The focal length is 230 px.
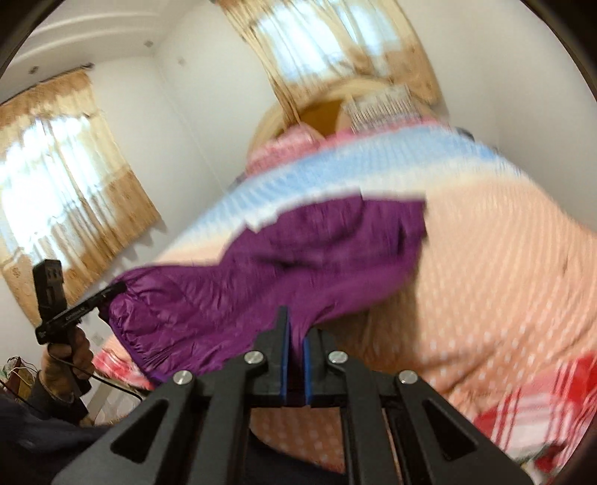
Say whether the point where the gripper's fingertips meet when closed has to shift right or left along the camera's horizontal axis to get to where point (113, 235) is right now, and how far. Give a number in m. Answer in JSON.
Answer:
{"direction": "left", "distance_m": 1.403}

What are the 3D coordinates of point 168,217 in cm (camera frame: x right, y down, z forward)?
(-119.5, -34.7, 197.5)

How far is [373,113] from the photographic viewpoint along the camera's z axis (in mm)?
1426

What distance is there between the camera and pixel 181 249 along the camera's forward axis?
3.186ft

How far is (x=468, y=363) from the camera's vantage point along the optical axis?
0.172 m

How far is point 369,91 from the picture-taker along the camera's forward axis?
147.4 cm

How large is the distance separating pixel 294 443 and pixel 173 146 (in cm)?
264.1

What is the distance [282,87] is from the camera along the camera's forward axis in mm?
1638

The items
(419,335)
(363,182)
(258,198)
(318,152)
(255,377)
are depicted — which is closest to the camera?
(255,377)

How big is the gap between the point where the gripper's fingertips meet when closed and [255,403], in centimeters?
7.0

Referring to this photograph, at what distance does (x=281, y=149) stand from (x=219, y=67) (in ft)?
4.238

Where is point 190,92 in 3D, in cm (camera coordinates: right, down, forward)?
(-112.9, -180.9, 191.7)

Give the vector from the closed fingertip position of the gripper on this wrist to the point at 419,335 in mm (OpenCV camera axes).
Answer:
(152, 62, 99)

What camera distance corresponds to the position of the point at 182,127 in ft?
7.034

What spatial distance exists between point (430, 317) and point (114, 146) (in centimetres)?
229.6

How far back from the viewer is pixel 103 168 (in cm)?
131.9

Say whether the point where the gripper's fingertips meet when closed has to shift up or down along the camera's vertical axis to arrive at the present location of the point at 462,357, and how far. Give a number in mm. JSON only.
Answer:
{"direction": "down", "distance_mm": 79}

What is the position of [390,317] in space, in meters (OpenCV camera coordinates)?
(0.129, 0.084, 0.270)

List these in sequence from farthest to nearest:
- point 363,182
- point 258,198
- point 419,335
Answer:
point 258,198 > point 363,182 > point 419,335

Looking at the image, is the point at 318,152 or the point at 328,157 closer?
the point at 328,157

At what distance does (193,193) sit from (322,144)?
145.9cm

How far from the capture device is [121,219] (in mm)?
1490

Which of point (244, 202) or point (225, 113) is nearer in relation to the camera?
point (244, 202)

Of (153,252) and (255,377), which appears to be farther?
(153,252)

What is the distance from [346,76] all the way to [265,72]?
30.06 inches

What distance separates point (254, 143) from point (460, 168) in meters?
2.027

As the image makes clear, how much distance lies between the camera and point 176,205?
81.69 inches
